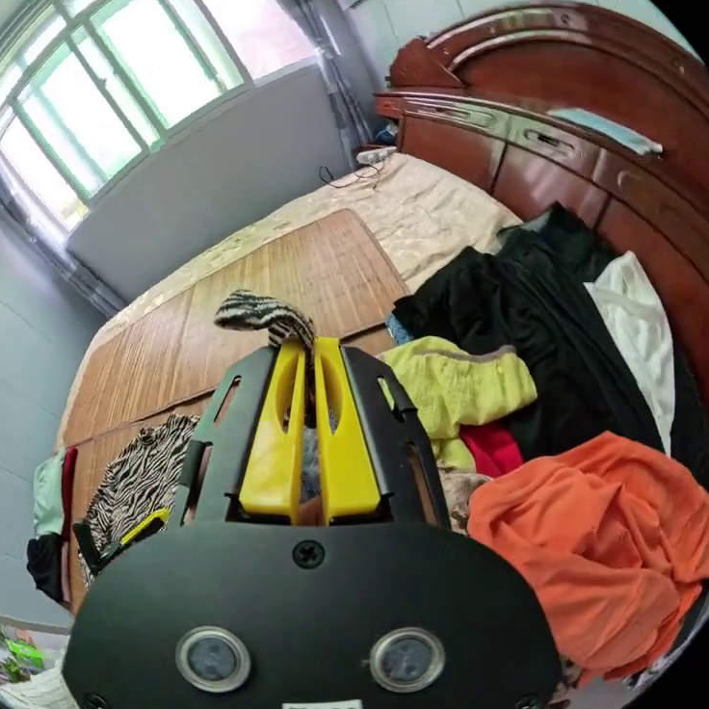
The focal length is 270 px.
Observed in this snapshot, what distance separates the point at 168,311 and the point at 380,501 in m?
1.239

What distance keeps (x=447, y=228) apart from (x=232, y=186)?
1555 millimetres

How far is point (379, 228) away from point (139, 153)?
1791mm

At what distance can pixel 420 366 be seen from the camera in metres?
0.416

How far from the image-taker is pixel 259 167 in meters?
1.471

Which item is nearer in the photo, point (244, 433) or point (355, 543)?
point (355, 543)

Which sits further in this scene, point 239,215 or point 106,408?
point 239,215

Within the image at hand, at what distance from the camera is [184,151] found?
1.212 meters

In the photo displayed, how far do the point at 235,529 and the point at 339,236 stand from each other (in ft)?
2.986

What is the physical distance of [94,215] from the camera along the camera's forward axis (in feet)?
3.943

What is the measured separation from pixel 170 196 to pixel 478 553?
7.100 ft

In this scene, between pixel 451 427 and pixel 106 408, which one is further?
pixel 106 408

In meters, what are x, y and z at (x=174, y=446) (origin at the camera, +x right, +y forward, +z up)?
(-0.469, 0.585, -0.249)

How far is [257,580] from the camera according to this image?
38mm

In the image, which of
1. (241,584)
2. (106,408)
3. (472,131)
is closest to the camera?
(241,584)

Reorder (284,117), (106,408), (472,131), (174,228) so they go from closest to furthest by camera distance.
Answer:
(472,131) → (106,408) → (284,117) → (174,228)

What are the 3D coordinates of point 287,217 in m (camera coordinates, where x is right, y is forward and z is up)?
(-0.281, 1.064, 0.603)

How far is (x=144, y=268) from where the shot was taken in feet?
5.443

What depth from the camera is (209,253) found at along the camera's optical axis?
3.690ft

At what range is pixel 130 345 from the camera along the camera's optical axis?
963mm

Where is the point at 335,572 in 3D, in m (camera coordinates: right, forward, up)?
(-0.002, 0.042, -0.042)

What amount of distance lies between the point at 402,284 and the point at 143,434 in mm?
875

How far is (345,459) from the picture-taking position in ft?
0.232
